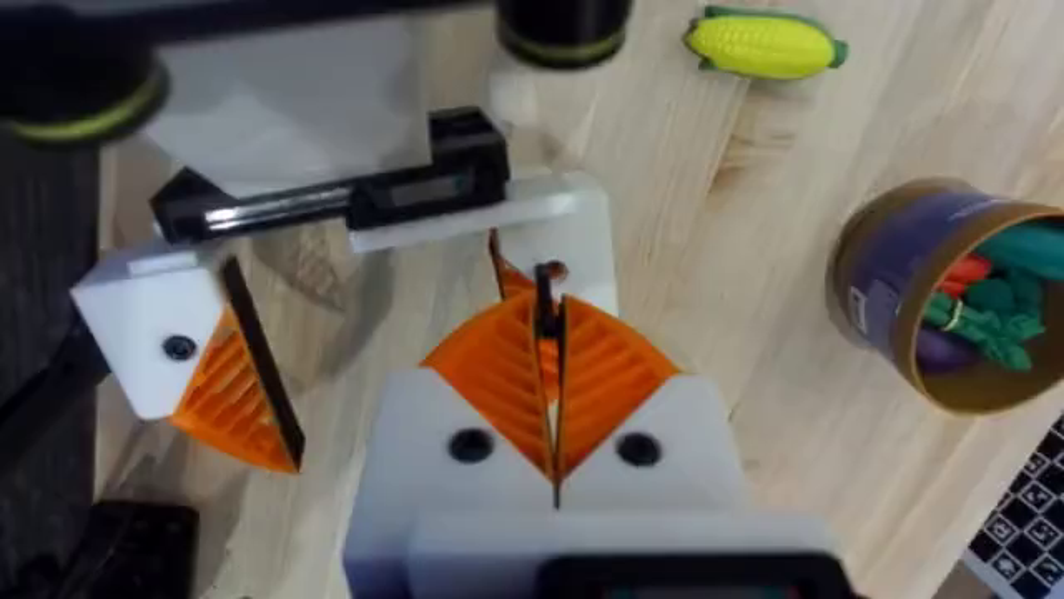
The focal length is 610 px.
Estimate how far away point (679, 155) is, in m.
0.39
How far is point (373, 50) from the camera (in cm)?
10.8
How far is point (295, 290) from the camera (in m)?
0.39
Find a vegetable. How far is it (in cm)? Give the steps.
Location: (765, 40)
Endpoints: (684, 35), (847, 55)
Apparent size = sqrt((847 - 684)**2 + (55 - 35)**2) = 164 px
Physical size ~ 9.4 cm
Distance from the camera = focal length * physical size / apparent size = 610 * 9.4 / 164 = 35.0 cm
